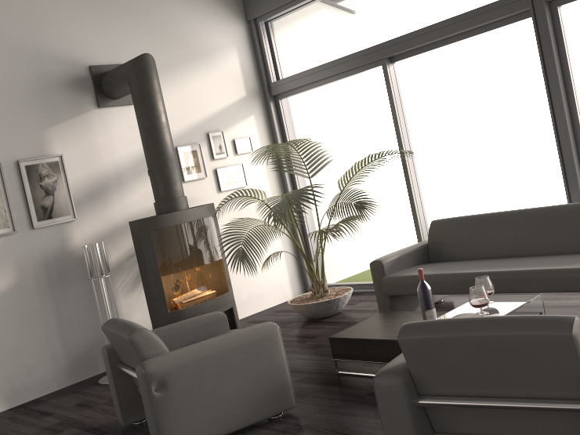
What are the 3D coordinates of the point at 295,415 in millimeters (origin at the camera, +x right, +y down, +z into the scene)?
(33, 1128, 3984)

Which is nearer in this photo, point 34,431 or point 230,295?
point 34,431

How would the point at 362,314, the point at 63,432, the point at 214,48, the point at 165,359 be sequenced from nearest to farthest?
the point at 165,359 → the point at 63,432 → the point at 362,314 → the point at 214,48

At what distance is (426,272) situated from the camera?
5194mm

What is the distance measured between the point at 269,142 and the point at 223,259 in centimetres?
186

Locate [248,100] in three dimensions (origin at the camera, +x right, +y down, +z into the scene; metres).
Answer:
(-0.45, -1.26, 7.47)

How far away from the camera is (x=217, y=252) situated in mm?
6166

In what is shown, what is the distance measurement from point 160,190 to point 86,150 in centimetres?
81

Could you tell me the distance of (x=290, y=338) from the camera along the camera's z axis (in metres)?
5.85

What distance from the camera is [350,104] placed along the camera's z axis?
28.2 feet

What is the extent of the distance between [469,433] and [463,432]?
2cm

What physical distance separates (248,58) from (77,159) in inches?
93.3

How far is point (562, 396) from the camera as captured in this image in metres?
2.35

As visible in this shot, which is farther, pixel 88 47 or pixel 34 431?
pixel 88 47

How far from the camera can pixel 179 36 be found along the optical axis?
22.8 ft

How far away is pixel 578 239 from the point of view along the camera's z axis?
16.1 feet

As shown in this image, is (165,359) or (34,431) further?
(34,431)

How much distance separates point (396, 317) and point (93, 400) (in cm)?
235

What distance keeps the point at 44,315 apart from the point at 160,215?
4.13 feet

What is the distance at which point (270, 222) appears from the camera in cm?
753

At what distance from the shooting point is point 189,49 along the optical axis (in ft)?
23.0

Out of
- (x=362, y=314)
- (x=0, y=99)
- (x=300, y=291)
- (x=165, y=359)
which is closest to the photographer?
(x=165, y=359)

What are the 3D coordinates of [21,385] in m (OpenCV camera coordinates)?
(-2.15, 1.34, 5.57)
